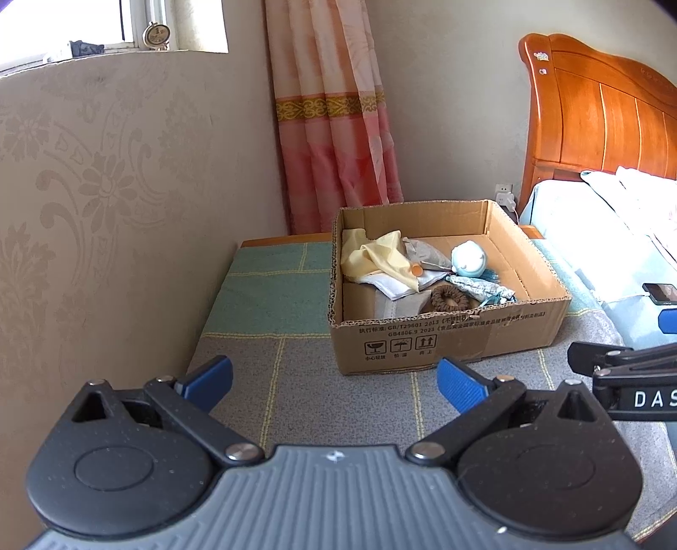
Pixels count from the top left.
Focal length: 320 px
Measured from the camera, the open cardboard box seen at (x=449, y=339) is 283 millimeters away.
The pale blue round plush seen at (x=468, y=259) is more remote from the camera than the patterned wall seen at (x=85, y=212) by 199 millimeters.
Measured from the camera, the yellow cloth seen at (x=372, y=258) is 386 millimeters away.
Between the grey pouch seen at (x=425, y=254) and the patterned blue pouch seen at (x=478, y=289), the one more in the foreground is the patterned blue pouch.
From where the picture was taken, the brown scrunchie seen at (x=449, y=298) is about 360 millimeters away.
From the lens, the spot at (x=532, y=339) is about 289 millimeters away.
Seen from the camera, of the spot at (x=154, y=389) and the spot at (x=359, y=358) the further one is the spot at (x=359, y=358).
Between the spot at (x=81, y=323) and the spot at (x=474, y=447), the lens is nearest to the spot at (x=474, y=447).
